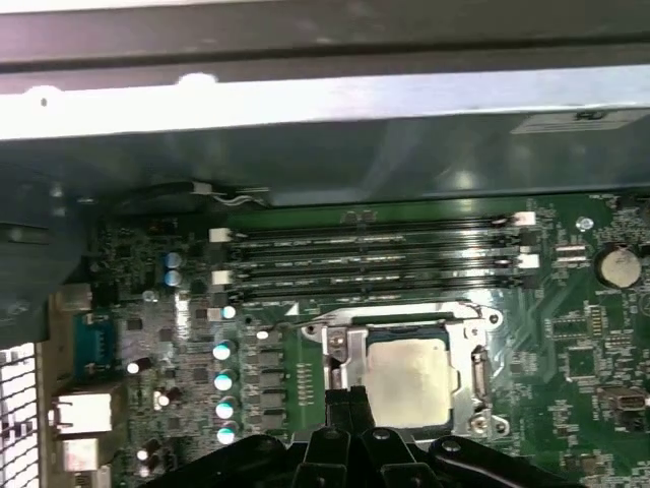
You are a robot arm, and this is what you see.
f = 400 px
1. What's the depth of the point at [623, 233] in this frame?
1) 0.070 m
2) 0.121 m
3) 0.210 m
3)
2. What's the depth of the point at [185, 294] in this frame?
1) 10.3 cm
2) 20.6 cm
2)
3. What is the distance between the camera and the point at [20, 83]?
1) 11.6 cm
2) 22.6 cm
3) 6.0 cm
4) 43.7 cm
3)
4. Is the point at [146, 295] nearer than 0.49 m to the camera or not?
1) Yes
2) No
1)
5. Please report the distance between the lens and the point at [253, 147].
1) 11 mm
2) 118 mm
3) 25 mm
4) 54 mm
2)
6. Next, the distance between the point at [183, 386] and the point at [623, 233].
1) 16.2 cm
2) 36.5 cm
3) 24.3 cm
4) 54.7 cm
3)
